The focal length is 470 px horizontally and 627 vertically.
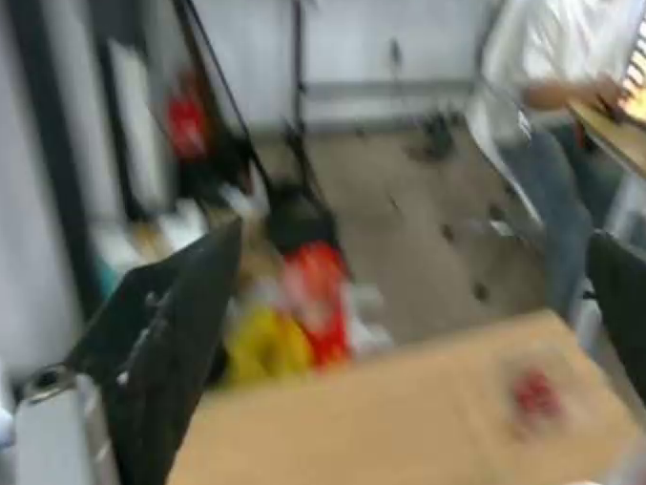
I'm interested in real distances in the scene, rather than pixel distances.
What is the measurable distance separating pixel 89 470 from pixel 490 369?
0.779m

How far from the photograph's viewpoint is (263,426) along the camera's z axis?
2.293ft

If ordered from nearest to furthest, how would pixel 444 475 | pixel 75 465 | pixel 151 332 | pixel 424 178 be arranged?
pixel 75 465 < pixel 151 332 < pixel 444 475 < pixel 424 178

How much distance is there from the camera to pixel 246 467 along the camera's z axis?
0.652 metres

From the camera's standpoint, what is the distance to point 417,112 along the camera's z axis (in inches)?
114.82

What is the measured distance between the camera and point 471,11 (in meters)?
2.752

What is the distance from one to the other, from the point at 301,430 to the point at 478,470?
26.1 cm

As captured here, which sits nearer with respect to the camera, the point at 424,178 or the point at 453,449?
the point at 453,449

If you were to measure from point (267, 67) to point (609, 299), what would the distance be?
2.639m

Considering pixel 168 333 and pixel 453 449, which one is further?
pixel 453 449

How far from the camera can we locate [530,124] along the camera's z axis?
6.130 feet

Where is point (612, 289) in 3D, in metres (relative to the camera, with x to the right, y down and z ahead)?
(0.072, 0.009, 0.108)

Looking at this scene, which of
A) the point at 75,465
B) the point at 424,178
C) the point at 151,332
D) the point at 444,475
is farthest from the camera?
the point at 424,178

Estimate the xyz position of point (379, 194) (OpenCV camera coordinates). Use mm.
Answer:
(310, -194, 2502)

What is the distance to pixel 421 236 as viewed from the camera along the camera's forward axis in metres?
2.255

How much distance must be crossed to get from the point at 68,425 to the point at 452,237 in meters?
2.289

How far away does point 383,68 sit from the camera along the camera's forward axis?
276.9 centimetres

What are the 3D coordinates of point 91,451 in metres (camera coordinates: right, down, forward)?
(-0.036, 0.024, 0.076)

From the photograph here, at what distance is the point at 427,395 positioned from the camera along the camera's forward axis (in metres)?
0.730

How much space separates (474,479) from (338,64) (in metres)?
2.308

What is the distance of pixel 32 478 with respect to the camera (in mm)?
70

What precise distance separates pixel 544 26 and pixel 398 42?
3.634 ft

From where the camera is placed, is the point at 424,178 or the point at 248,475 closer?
the point at 248,475
